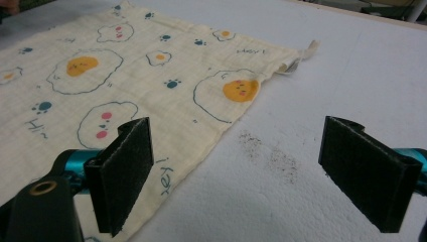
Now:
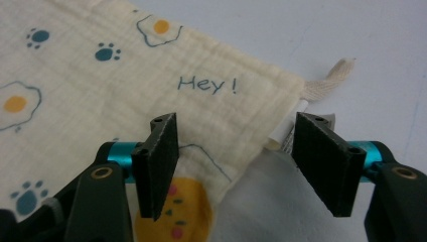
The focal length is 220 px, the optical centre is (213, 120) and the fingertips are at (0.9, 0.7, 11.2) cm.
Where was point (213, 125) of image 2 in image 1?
[255, 62]
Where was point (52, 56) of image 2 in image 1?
[173, 43]
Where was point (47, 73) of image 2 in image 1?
[172, 49]
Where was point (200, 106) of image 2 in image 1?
[249, 57]
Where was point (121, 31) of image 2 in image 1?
[205, 36]
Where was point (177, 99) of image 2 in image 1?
[237, 55]
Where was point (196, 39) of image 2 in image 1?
[243, 38]
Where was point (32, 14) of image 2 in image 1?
[160, 30]
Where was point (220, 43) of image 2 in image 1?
[254, 39]
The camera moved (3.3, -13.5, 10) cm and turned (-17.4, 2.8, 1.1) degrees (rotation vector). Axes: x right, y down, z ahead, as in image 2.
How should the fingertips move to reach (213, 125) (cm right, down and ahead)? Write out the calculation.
Match in image 1: (255, 62)
Lens distortion: small
With the camera's turn undone = (255, 62) rotated by (17.4, -2.8, -1.1) degrees = (247, -18)
Disparity in y = -18 - 125 = -143 px
Pixels from centre = -18 - 120 = -138 px
Depth = (focal length * move down - pixels from centre * move ahead) / disparity = (220 * (-13.5) - (-138) * 10) / (-143) = (-2970 - (-1380)) / (-143) = -1590 / (-143) = 11.1 cm
Right of the camera = (x - centre x) * depth / focal length = (213 - 213) * 11.1 / 220 = 0.0 cm
Down from the camera = (y - centre y) * depth / focal length = (125 - 120) * 11.1 / 220 = 0.3 cm
Offset = (right, down, depth) - fingertips = (0.0, 0.3, 11.1) - (0.9, 0.7, 11.2) = (-0.9, -0.4, -0.1) cm
Between the fingers? yes
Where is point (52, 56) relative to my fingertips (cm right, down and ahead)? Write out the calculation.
Match in image 1: (173, 43)
Lens distortion: small
With the camera's turn undone = (173, 43) rotated by (17.4, -2.8, -1.1) degrees = (151, -44)
Disparity in y = -44 - 56 = -100 px
Pixels from centre = -44 - 120 = -164 px
Depth = (focal length * move down - pixels from centre * move ahead) / disparity = (220 * (-13.5) - (-164) * 10) / (-100) = (-2970 - (-1640)) / (-100) = -1330 / (-100) = 13.3 cm
Right of the camera = (x - centre x) * depth / focal length = (52 - 213) * 13.3 / 220 = -9.7 cm
Down from the camera = (y - centre y) * depth / focal length = (56 - 120) * 13.3 / 220 = -3.9 cm
Offset = (right, down, depth) - fingertips = (-9.7, -3.9, 13.3) - (0.9, 0.7, 11.2) = (-10.6, -4.6, 2.1) cm
Between the fingers? no
